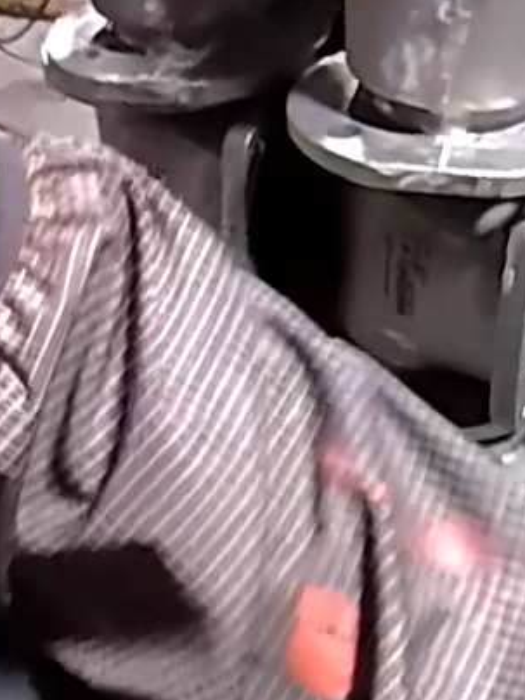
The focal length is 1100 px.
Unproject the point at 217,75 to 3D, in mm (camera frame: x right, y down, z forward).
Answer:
(-26, -156, 622)

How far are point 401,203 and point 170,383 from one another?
1.313ft

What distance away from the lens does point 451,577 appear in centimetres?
26.6

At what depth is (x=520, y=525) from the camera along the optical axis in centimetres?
26.9

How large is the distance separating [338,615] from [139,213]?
0.336 ft

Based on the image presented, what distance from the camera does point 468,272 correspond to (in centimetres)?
60.9

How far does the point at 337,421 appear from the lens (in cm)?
26.5

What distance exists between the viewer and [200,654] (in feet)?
0.82

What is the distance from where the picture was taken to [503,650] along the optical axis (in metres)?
0.25

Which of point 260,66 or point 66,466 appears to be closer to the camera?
point 66,466

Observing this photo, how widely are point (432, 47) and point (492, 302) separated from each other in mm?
156

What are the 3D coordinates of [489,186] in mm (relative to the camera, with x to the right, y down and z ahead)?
(108, -78, 525)

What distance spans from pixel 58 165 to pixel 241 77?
0.38m

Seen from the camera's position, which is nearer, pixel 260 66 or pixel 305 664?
pixel 305 664

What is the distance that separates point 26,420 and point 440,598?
10.6 cm

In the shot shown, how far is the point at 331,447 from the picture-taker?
0.26 metres

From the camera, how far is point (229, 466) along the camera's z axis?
9.81 inches

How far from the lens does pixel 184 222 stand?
0.897ft

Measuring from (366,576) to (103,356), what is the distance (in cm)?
7.7

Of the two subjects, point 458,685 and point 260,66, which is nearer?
point 458,685

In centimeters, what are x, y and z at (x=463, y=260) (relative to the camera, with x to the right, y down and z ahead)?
(11.0, -4.9, 60.5)
